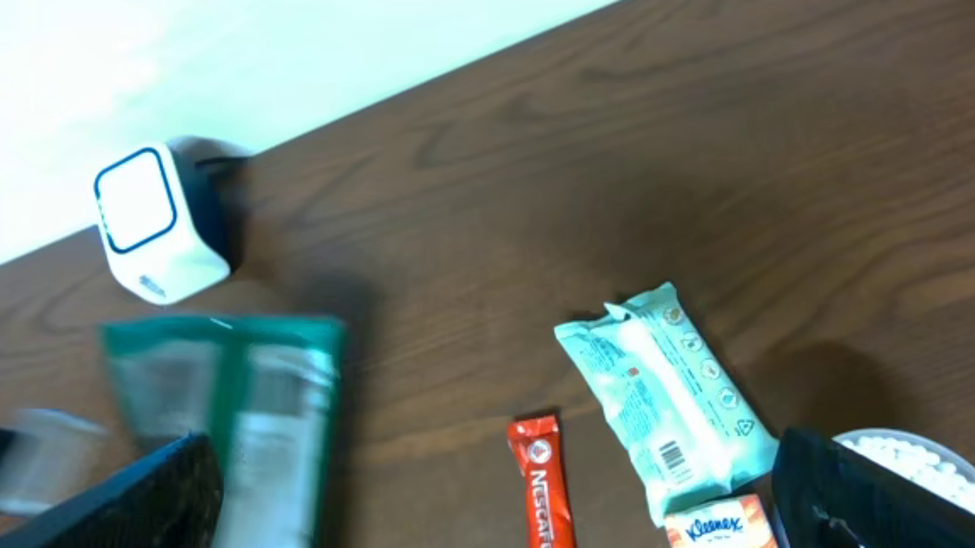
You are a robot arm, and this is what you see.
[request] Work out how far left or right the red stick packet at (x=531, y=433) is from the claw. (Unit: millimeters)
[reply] right 28mm
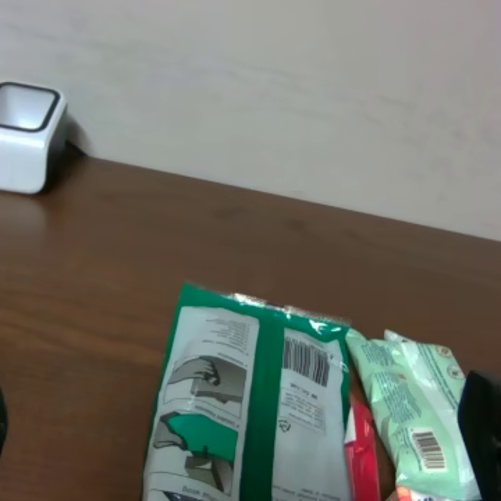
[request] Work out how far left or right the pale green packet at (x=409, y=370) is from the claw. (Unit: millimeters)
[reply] right 136mm
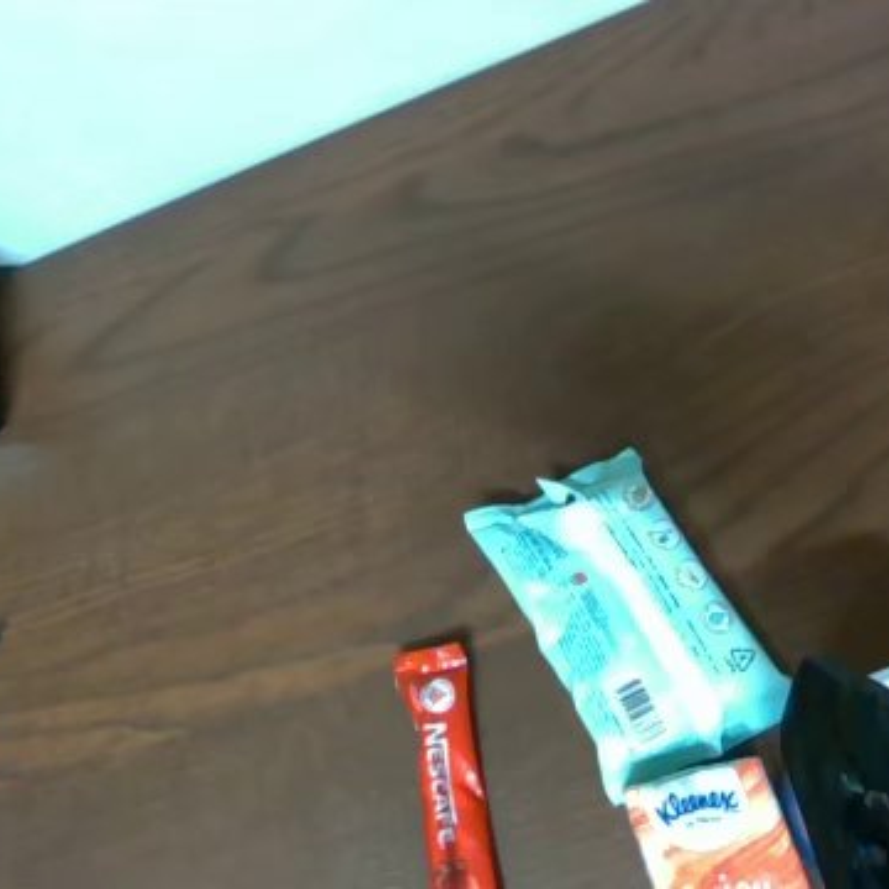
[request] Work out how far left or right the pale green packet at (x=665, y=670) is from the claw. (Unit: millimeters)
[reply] right 119mm
